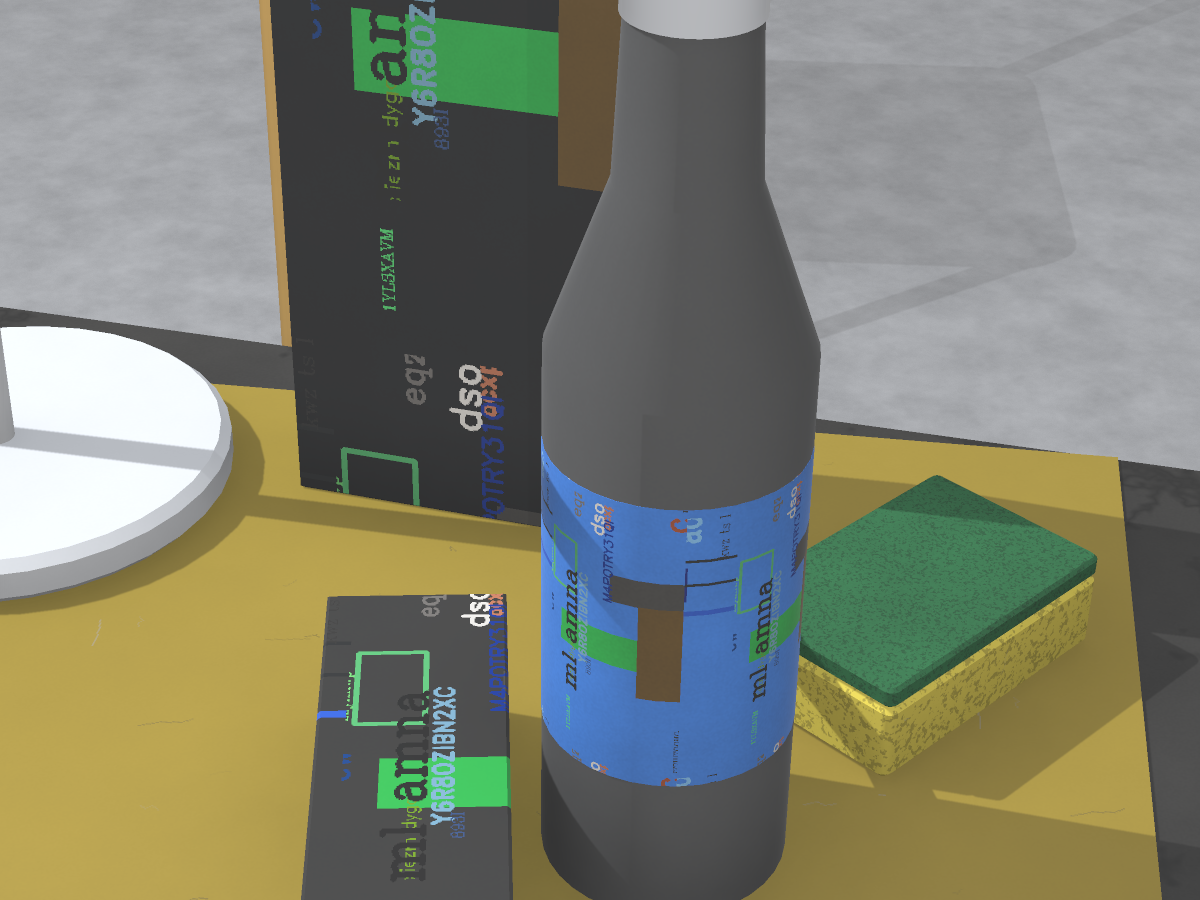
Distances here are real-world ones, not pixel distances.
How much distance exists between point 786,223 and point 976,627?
6.427 feet

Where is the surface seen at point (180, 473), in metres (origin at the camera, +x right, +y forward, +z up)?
(-0.123, 0.689, -0.007)

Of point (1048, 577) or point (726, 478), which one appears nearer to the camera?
point (726, 478)

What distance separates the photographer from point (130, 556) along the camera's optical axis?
66.8 cm

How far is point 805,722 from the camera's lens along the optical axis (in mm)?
611

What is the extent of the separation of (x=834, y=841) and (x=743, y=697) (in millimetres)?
71

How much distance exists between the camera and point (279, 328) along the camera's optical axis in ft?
7.645

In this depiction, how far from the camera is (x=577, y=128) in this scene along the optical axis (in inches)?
24.46

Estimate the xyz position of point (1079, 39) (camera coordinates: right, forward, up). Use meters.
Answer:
(0.607, 2.989, 0.520)

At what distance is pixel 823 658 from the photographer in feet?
1.956

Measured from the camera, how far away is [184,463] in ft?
2.276

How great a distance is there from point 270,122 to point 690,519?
170.0cm

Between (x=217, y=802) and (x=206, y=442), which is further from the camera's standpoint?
(x=206, y=442)

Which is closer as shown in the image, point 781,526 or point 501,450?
point 781,526

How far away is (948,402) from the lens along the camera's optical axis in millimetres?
2228

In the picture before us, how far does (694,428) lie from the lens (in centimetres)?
48.4

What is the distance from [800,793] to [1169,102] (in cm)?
237.4
